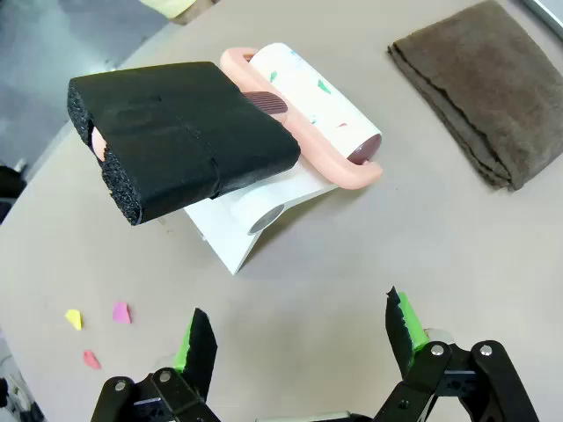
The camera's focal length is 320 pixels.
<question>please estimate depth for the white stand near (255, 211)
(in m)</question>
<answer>0.154 metres</answer>
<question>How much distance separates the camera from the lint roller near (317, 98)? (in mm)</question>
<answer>184 millimetres</answer>
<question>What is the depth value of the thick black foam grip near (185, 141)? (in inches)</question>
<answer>4.6 inches</answer>
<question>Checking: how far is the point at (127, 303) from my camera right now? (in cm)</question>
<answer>25.7 centimetres</answer>
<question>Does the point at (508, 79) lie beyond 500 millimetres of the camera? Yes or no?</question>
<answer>No</answer>
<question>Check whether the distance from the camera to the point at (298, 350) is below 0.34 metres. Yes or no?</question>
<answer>Yes</answer>
